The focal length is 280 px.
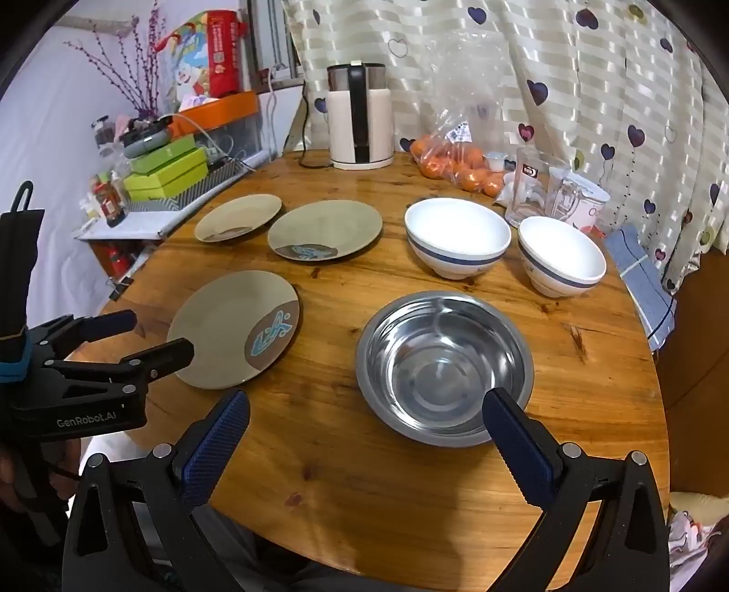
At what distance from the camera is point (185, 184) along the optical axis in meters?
0.52

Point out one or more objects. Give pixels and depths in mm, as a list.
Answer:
- steel bowl [442, 364]: 220 mm

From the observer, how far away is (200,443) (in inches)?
2.64

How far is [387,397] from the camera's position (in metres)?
0.19

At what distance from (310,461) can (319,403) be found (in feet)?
0.16

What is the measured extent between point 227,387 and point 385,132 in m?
0.55

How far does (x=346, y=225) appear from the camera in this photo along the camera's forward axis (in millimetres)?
363

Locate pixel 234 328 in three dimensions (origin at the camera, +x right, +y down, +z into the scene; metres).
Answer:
(-0.131, 0.019, 0.261)

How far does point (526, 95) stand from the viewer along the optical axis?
431 millimetres

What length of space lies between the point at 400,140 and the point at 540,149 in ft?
1.20

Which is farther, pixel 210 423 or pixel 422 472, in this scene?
pixel 422 472

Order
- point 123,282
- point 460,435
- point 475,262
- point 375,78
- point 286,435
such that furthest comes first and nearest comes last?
point 375,78, point 123,282, point 475,262, point 286,435, point 460,435

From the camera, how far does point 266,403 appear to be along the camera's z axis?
0.21 metres

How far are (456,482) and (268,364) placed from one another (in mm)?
172

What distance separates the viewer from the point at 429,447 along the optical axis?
0.18 metres

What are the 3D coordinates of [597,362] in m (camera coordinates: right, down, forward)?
(0.236, 0.054, 0.206)

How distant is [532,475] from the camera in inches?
2.40

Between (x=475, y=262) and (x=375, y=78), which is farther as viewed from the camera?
(x=375, y=78)
